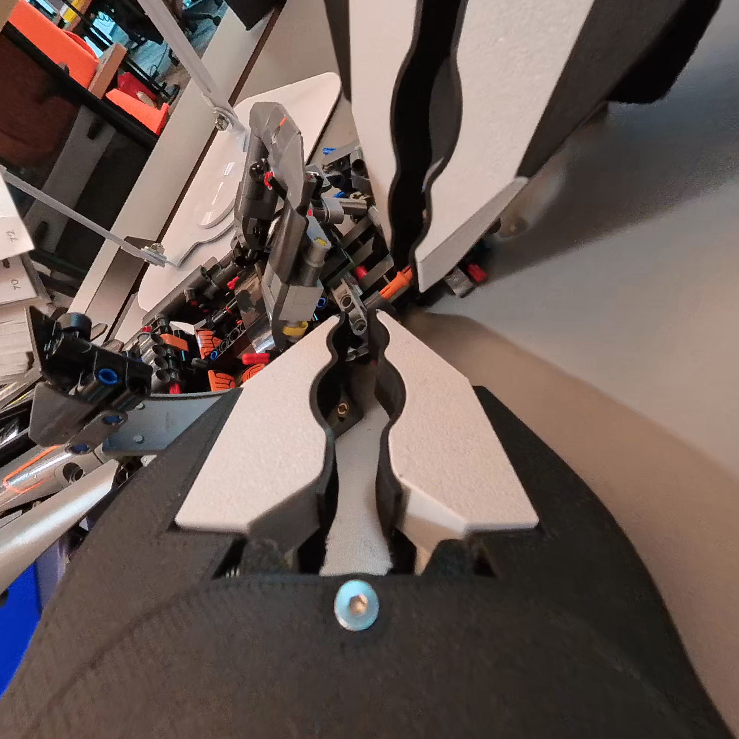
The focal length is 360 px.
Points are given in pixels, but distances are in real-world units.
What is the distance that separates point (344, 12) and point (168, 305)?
153mm

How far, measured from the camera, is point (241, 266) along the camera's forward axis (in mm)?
171

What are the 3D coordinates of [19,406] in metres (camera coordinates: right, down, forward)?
(-0.151, 0.015, 0.153)

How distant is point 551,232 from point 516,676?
5.82 inches

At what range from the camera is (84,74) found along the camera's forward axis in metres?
1.169

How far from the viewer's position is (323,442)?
7.9 centimetres

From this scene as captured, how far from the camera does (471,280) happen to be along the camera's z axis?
15.6 centimetres

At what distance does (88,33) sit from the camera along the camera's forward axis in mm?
2754

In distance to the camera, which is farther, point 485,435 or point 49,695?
point 485,435

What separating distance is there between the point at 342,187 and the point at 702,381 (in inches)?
6.21

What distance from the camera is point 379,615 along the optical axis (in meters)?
0.050

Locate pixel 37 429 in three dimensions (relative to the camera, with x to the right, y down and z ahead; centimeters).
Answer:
(-8.7, 1.5, 9.3)

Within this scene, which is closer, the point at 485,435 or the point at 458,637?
the point at 458,637

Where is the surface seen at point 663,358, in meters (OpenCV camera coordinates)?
(0.092, -0.004, 0.116)

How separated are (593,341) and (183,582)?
5.30 inches

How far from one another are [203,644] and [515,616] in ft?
0.133

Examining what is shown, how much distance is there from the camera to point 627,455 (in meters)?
0.114

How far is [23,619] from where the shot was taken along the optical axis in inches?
10.04

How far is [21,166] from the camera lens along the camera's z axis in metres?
0.848

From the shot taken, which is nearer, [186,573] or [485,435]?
[186,573]

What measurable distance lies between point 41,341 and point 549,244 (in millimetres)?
169
